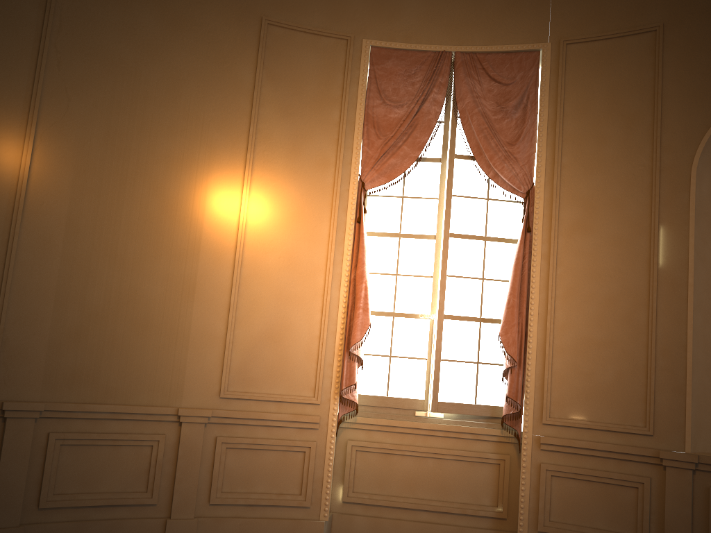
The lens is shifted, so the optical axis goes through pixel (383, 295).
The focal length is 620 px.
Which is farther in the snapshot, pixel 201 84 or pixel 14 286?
pixel 201 84

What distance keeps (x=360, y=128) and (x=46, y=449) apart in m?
3.03

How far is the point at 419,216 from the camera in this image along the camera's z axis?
482 cm

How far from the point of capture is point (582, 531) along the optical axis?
402 cm

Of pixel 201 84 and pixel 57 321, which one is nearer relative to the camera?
pixel 57 321

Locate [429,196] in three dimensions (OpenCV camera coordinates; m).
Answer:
(0.36, -0.78, 4.83)

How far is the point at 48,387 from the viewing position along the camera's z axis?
148 inches

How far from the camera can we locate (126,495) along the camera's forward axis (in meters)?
3.94

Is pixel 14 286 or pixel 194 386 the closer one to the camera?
pixel 14 286

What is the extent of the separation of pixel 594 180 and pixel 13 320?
3.87 m

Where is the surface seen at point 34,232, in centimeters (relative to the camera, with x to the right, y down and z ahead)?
(-213, -38, 375)

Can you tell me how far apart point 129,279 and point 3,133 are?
1.11 meters

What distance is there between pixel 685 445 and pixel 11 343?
13.6ft

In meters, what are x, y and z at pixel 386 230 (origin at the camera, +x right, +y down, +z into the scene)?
(0.02, -0.50, 4.83)

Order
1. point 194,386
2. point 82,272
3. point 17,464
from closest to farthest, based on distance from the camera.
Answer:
point 17,464
point 82,272
point 194,386

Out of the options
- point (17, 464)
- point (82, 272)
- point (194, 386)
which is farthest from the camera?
point (194, 386)

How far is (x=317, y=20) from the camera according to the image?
15.5 feet

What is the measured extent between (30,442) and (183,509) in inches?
40.3

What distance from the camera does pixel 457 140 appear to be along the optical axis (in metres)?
4.76

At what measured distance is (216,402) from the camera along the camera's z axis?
4.24 m

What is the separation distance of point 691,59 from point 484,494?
3.34m

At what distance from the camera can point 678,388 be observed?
3891mm

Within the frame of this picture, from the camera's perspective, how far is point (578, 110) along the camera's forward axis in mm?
4456
